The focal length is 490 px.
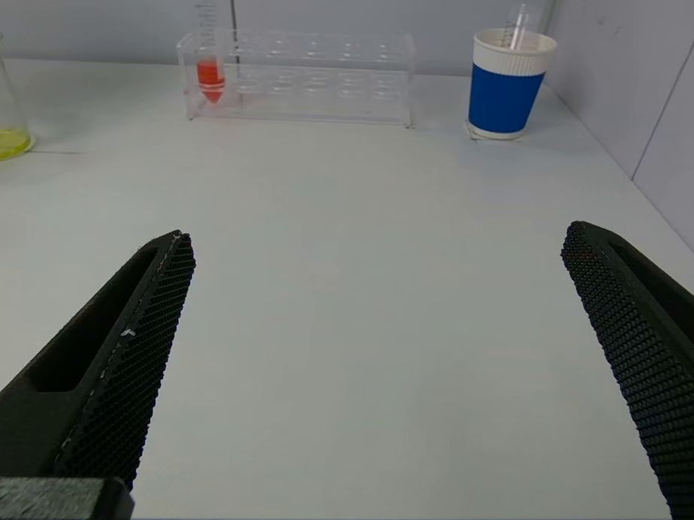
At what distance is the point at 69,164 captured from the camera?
432 mm

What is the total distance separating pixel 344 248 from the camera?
351mm

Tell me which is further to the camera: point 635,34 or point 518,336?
point 635,34

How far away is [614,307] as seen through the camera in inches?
4.01

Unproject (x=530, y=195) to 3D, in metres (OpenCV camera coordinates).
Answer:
(0.157, -0.055, 0.421)

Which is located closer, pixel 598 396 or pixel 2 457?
pixel 2 457

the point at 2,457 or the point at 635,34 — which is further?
the point at 635,34

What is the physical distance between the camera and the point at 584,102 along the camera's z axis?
0.546 metres

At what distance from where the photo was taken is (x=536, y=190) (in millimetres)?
429

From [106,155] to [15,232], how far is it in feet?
0.412

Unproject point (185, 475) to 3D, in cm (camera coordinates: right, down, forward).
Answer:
(-7.2, 9.6, 21.6)

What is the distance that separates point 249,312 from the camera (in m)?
0.298

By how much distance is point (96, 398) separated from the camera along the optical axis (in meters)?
0.075

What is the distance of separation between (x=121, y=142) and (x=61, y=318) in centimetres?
23.9

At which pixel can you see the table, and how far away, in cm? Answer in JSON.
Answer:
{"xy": [337, 286], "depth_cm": 32.0}

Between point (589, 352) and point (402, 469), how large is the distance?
0.135m

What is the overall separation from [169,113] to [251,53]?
0.612ft

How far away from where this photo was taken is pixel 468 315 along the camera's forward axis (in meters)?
0.304
